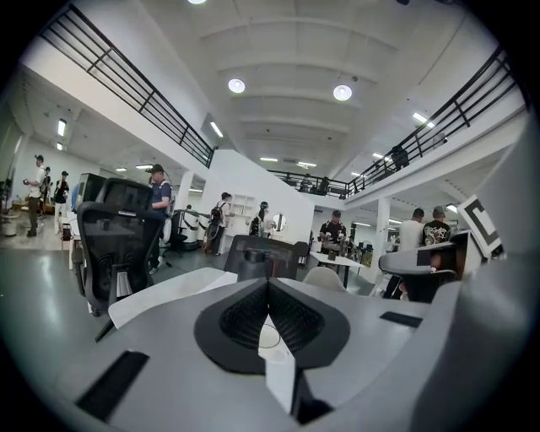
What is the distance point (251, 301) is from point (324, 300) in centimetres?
4.8

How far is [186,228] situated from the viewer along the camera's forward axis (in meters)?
2.839

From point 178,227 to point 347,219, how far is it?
18.496 ft

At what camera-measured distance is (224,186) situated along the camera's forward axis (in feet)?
13.012

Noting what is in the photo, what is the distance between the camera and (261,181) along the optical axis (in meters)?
3.928

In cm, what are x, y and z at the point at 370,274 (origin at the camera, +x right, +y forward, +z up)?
(273.1, 269.0, -152.7)

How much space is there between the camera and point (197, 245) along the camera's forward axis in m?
3.209

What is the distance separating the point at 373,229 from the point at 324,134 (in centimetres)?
447.1

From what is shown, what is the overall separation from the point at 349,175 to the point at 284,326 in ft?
22.320

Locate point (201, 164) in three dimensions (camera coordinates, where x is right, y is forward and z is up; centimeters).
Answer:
(-224.9, 379.7, 176.6)

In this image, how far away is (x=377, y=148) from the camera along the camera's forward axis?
11.561 ft

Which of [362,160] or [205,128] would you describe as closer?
[205,128]

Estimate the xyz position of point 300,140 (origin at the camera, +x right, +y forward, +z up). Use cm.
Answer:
(146.9, 517.9, 351.4)

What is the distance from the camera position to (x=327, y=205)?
4.732m

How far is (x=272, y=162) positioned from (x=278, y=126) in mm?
1728

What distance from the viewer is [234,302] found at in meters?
0.065

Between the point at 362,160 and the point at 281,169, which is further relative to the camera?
the point at 281,169

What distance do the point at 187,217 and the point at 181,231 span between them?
15.64 inches

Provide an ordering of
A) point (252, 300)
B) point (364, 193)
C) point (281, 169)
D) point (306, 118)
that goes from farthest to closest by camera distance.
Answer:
point (281, 169), point (306, 118), point (364, 193), point (252, 300)

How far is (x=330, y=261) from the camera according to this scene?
1578 mm

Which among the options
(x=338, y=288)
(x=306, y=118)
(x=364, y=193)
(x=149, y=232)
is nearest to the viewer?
(x=149, y=232)

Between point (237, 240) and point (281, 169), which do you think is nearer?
point (237, 240)

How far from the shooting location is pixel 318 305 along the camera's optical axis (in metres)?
0.062
